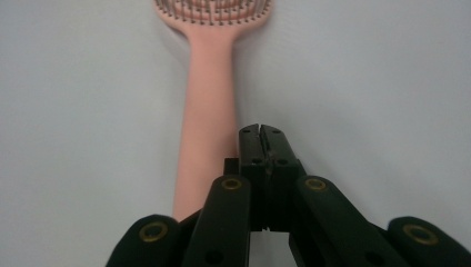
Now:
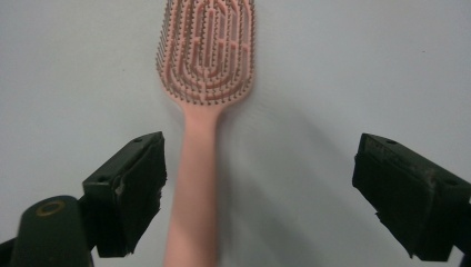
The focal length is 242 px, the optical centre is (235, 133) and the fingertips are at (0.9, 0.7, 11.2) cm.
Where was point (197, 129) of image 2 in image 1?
[208, 51]
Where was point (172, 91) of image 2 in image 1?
[172, 13]
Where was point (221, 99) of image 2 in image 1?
[236, 20]
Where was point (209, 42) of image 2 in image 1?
out of view
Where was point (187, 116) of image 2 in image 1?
[193, 39]
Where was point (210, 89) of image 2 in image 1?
[221, 9]
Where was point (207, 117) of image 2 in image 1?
[219, 39]
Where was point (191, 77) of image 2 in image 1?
out of view
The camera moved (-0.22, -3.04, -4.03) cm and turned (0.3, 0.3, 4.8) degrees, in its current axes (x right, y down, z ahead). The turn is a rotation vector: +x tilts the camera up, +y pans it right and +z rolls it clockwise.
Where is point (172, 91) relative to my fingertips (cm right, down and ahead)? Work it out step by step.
Same point in image 1: (172, 13)
Lens distortion: small
Corrected for the turn = (172, 13) rotated by (-0.3, -0.3, -4.8) degrees = (161, 20)
Parallax in y = 20 - 91 = -71 px
Pixels from centre = 20 - 133 = -113 px
Depth = (focal length * move down - pixels from centre * move ahead) / parallax = (242 * (-3.04) - (-113) * (-4.03)) / (-71) = (-735.68 - 455.39) / (-71) = -1191.07 / (-71) = 16.8 cm
Right of the camera = (x - centre x) * depth / focal length = (172 - 235) * 16.8 / 242 = -4.4 cm
Down from the camera = (y - centre y) * depth / focal length = (91 - 133) * 16.8 / 242 = -2.9 cm
Offset = (right, down, depth) - fingertips = (-4.4, -2.9, 16.8) - (0.9, 0.7, 11.2) = (-5.3, -3.6, 5.6) cm
If I closed now, would that point be between the fingertips? no
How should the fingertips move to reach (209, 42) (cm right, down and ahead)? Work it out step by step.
Same point in image 1: out of view, so can't triangulate
Depth by eye ≈ 18.5 cm
Right of the camera = (x - centre x) * depth / focal length = (209 - 235) * 18.5 / 242 = -2.0 cm
Down from the camera = (y - centre y) * depth / focal length = (42 - 133) * 18.5 / 242 = -7.0 cm
Offset = (right, down, depth) - fingertips = (-2.0, -7.0, 18.5) - (0.9, 0.7, 11.2) = (-2.9, -7.7, 7.3) cm
If I closed now, would that point be between the fingertips? no
